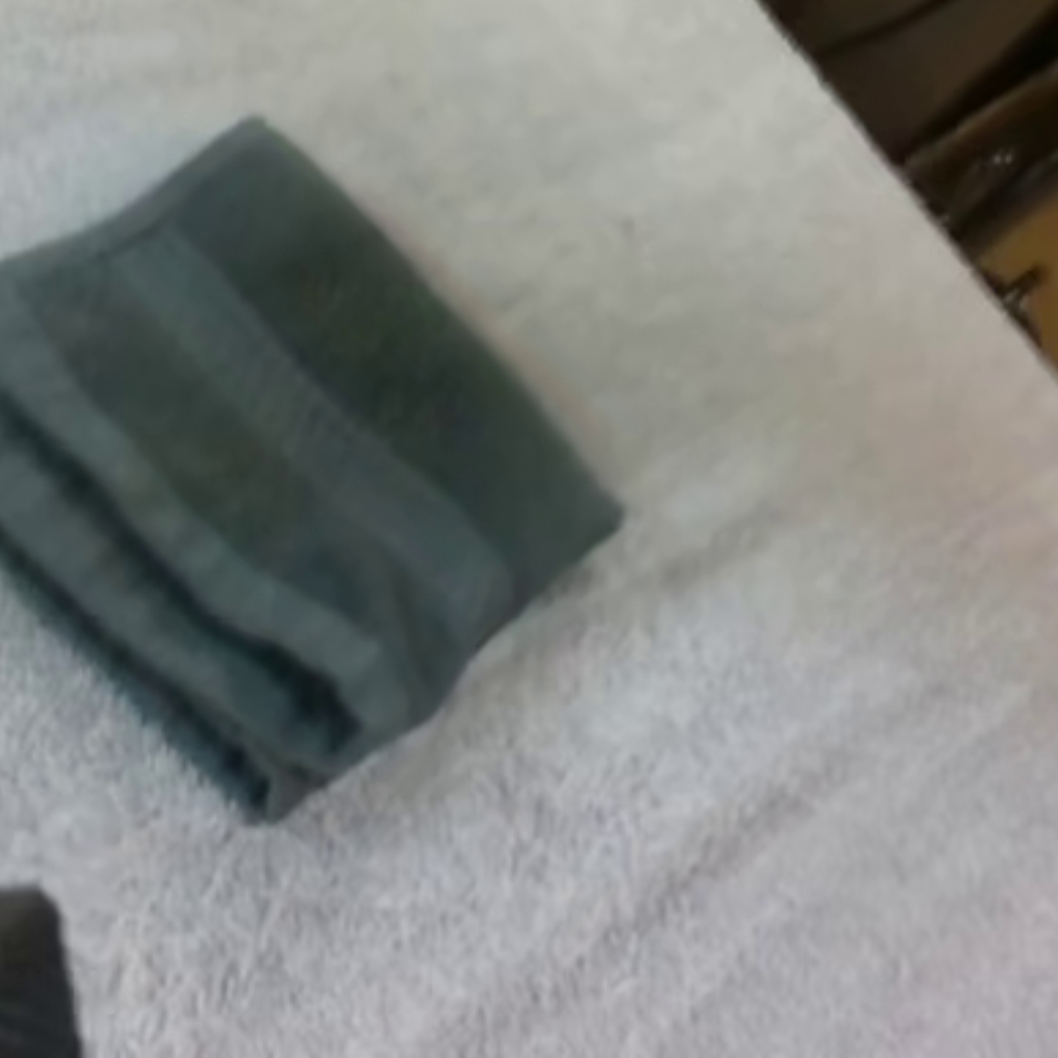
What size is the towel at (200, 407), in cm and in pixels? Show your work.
True span ≈ 15.6 cm
Edge pixels: (46, 246), (458, 677)
Span in pixels = sqrt((458 - 46)^2 + (677 - 246)^2) = 596 px
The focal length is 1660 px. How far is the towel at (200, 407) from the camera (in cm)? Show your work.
Distance = focal length * true span / span in pixels = 1660 * 15.6 / 596 = 43.4 cm
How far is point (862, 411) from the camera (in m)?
0.60
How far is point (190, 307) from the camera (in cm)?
45.1
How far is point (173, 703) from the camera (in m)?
0.41
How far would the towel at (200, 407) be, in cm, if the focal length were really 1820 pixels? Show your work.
Distance = focal length * true span / span in pixels = 1820 * 15.6 / 596 = 47.6 cm
